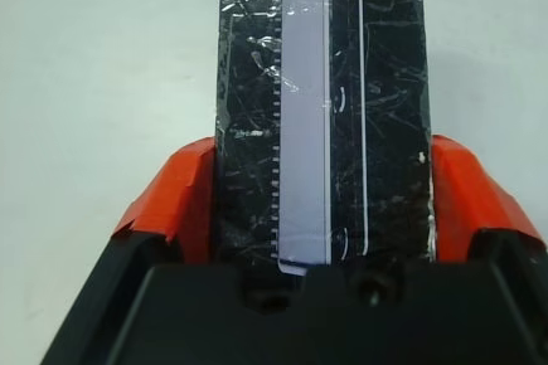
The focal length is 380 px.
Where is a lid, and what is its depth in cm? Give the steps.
Pixel: (321, 78)
Edges: (218, 89), (426, 89)
Size in pixels = 426 − 218 = 208 px
True size ≈ 6.0 cm
Depth = focal length × true size / size in pixels = 380 × 6.0 / 208 = 11.0 cm
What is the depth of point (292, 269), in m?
0.101
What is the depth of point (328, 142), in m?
0.106
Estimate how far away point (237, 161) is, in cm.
10.7
